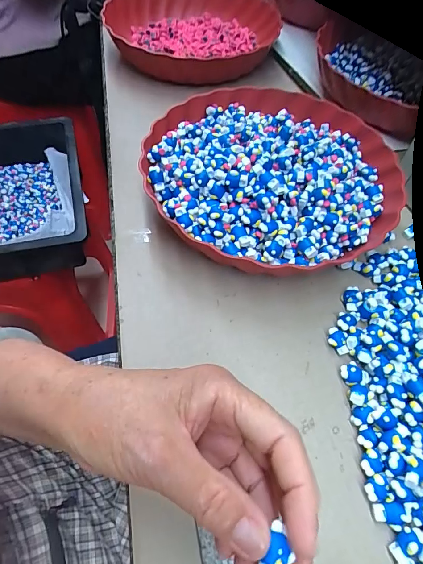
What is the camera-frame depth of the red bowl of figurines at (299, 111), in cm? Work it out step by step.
Opposite edges: (143, 180), (404, 180)
True span across the line of sight: about 26.2 cm
Span in pixels = 404 - 143 = 261 px
Focal length: about 350 px
Distance from the camera = focal length * true span / span in pixels = 350 * 26.2 / 261 = 35.1 cm
